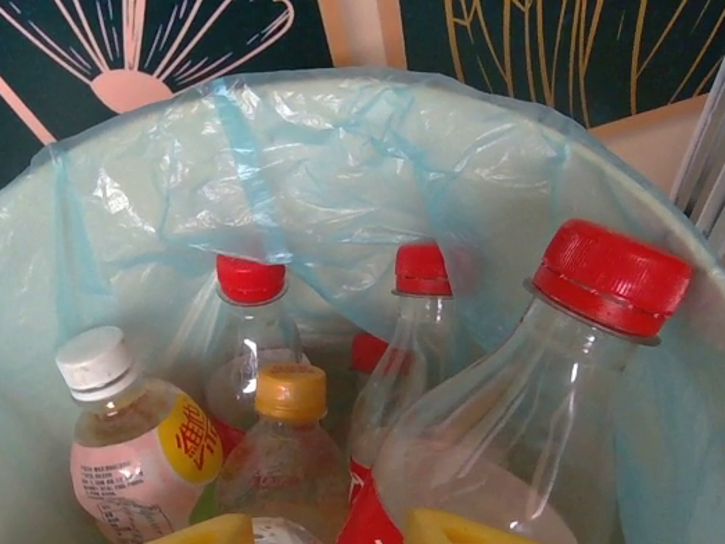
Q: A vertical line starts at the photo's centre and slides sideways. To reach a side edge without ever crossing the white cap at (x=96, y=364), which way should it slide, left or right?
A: right
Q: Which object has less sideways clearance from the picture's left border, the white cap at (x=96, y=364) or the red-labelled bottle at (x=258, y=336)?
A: the white cap
